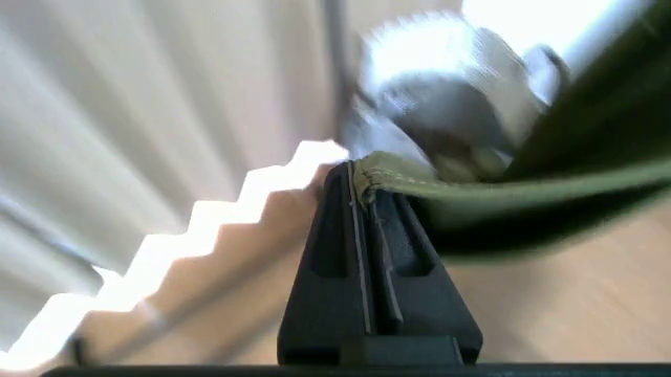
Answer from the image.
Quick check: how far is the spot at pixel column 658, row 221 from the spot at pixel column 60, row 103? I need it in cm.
~139.5 centimetres
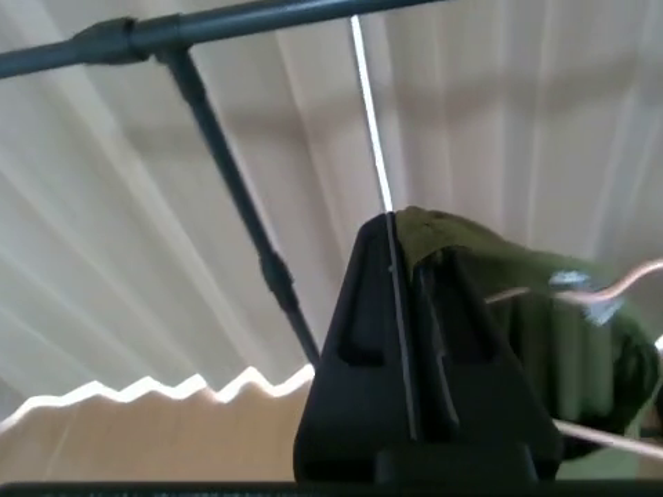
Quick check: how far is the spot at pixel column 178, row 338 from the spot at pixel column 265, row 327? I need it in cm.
~23.2 centimetres
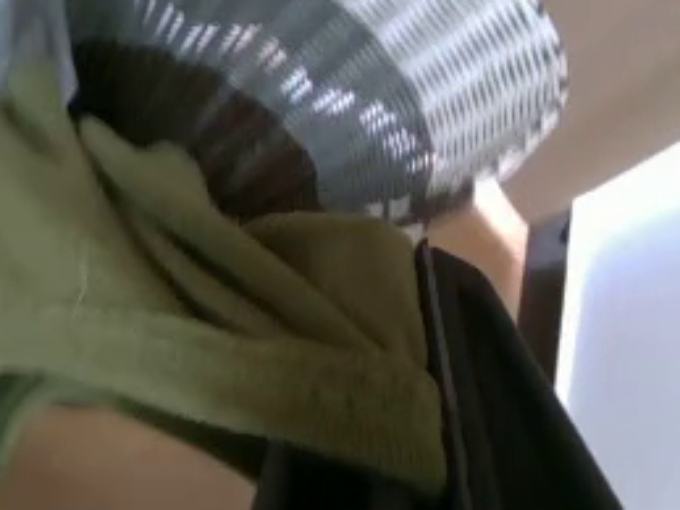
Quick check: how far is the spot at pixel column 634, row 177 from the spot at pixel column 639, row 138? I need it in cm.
~5.4 centimetres
